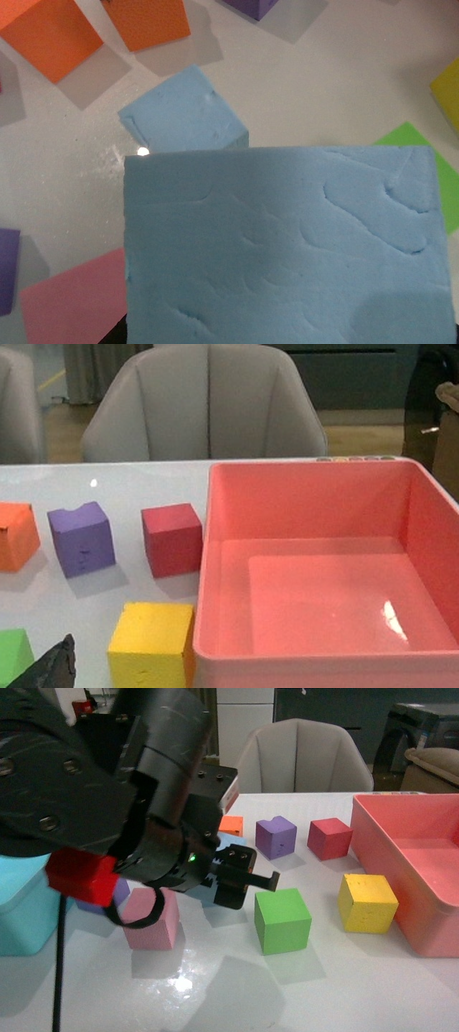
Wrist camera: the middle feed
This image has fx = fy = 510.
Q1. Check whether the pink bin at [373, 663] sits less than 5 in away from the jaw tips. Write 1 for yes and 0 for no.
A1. 0

